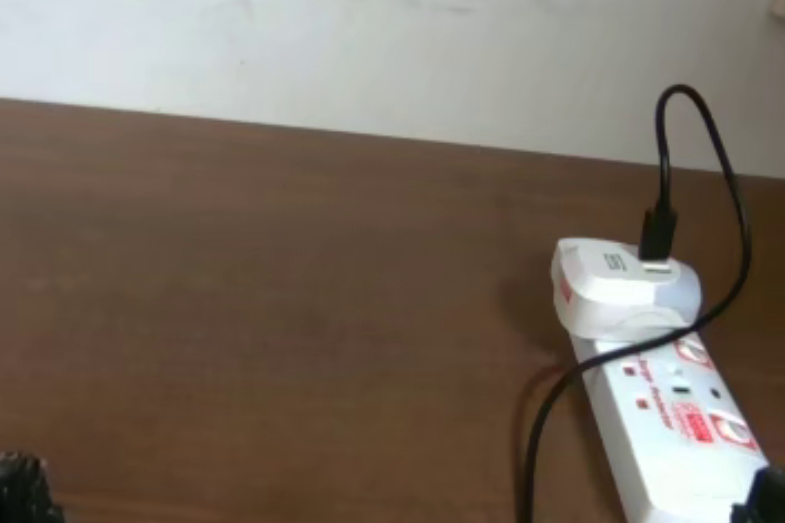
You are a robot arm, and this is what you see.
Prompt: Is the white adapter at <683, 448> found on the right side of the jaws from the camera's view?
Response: Yep

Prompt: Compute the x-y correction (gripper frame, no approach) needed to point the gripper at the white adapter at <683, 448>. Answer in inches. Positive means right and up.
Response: (4.6, -5.4)

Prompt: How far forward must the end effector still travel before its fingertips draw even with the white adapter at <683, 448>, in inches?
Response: 6.6

